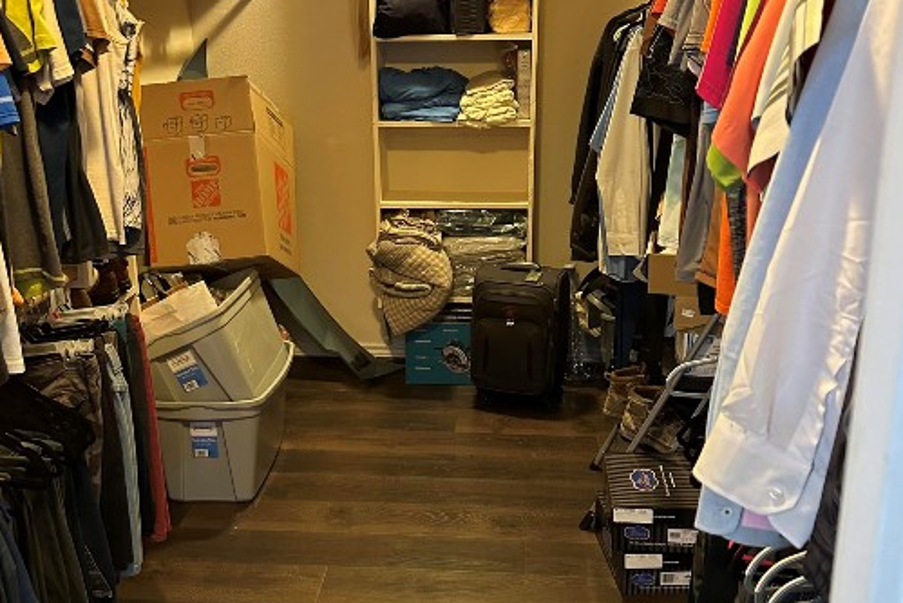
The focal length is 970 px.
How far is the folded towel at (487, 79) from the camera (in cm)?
405.1
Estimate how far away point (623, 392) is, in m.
3.532
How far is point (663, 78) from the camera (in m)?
2.012
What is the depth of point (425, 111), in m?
3.992
